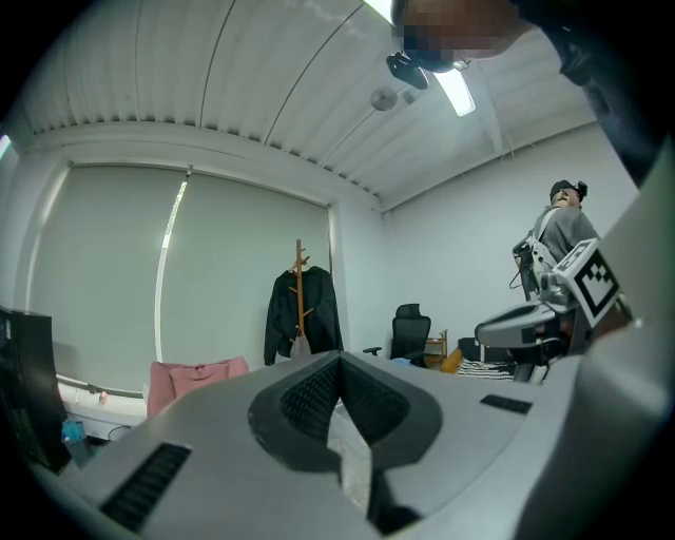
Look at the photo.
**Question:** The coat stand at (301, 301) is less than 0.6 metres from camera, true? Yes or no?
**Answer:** No.

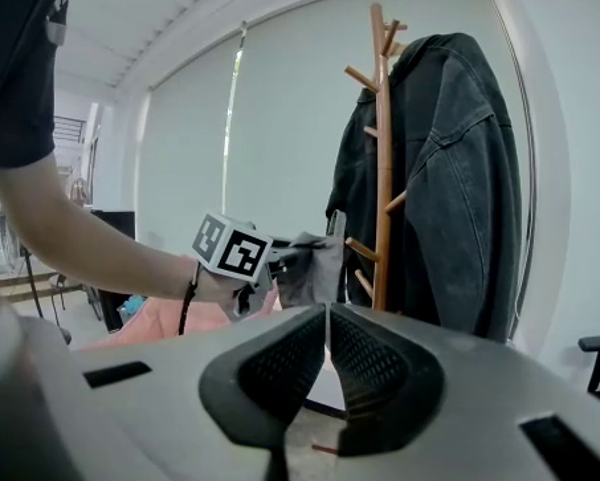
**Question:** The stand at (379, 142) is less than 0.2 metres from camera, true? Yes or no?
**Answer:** No.

